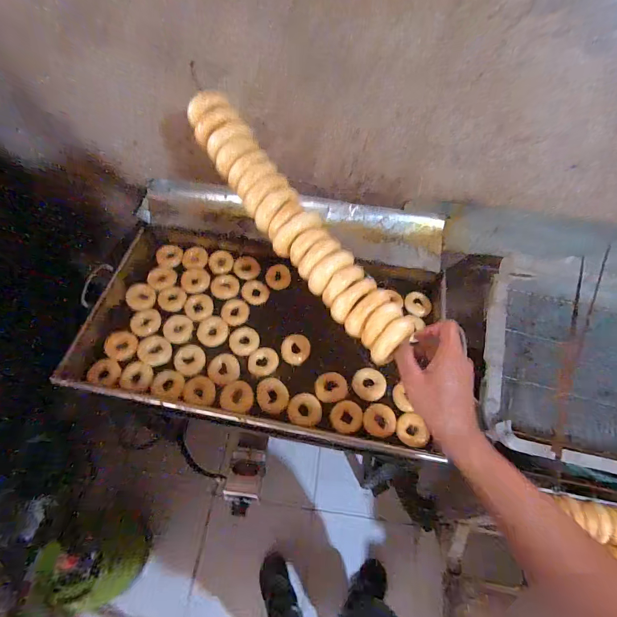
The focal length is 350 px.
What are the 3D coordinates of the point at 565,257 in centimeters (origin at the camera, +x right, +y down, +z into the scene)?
(69.2, -13.6, 93.4)

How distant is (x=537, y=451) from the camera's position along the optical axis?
701 millimetres

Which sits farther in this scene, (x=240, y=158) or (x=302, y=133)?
(x=302, y=133)

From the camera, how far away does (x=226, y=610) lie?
1.268 metres

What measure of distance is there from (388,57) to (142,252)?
74.8 cm

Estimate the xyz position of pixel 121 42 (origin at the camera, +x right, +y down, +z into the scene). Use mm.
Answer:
(-415, -589, 767)

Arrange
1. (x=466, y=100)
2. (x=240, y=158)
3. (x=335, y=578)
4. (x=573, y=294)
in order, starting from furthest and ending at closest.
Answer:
(x=335, y=578) > (x=573, y=294) > (x=466, y=100) > (x=240, y=158)

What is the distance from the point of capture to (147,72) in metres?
0.813

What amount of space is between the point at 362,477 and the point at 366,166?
1237 mm

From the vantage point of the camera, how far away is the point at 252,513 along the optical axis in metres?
1.380

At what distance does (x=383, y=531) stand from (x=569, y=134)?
56.13 inches

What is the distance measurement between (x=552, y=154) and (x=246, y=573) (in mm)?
1656

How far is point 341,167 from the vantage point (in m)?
0.840

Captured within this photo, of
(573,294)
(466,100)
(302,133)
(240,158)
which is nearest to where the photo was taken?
(240,158)

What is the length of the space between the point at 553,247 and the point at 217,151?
90.8cm

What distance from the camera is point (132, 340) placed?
84.9cm

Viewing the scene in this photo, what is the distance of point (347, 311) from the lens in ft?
1.578

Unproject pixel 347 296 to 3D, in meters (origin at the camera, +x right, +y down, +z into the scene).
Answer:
(0.053, -0.016, 0.479)

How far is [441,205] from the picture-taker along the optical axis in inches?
35.79

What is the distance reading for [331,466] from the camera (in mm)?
1476

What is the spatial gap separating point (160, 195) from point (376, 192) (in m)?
0.585

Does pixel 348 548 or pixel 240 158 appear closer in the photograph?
pixel 240 158

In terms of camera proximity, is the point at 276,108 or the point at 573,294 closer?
the point at 276,108
